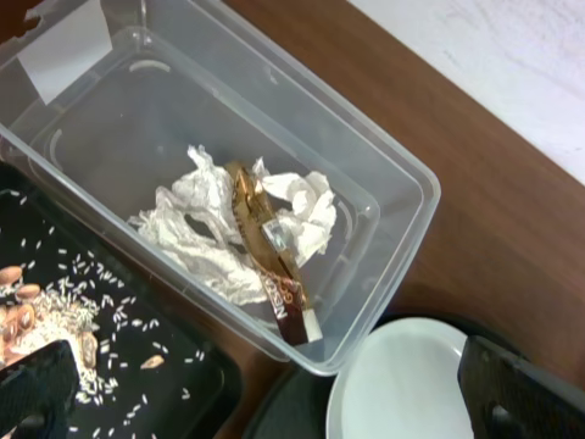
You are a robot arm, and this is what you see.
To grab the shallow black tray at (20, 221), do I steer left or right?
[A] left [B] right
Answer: [A] left
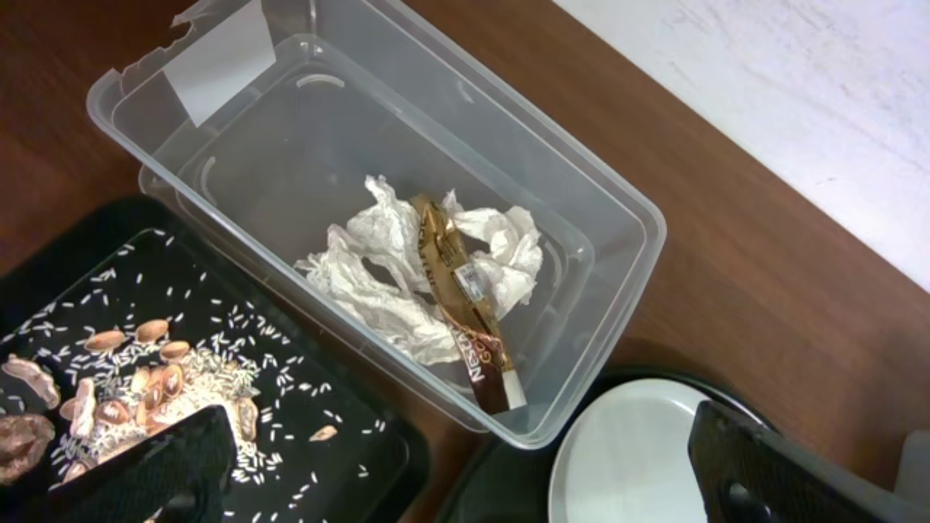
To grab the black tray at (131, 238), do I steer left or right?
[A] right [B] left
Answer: [B] left
